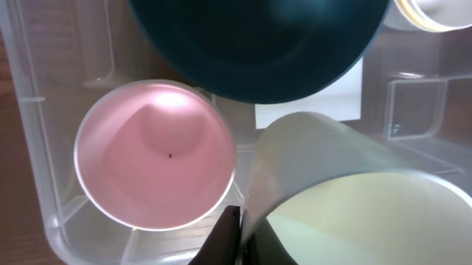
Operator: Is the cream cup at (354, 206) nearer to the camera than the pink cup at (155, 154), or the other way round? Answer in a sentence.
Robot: In the depth comparison of the pink cup at (155, 154) and the cream cup at (354, 206), the closer one is the cream cup.
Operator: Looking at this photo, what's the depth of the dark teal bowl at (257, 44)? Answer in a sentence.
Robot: The image puts the dark teal bowl at (257, 44) at a depth of 8.4 inches.
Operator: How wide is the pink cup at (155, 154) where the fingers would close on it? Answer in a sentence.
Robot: The width across the pink cup at (155, 154) works out to 3.0 inches.
